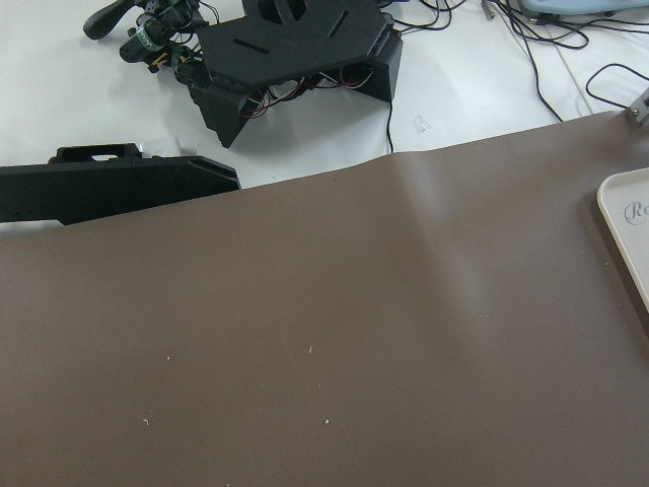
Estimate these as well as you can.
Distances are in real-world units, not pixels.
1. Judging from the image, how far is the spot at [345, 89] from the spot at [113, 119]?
0.361 metres
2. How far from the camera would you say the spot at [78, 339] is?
0.495 metres
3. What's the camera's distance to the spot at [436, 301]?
0.513 metres
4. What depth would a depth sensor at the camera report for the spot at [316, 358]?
0.489 metres
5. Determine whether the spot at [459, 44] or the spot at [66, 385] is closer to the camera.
the spot at [66, 385]
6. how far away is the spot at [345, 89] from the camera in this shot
0.745 metres
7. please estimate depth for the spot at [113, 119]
0.721 metres
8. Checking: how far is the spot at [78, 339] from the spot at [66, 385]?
0.046 metres
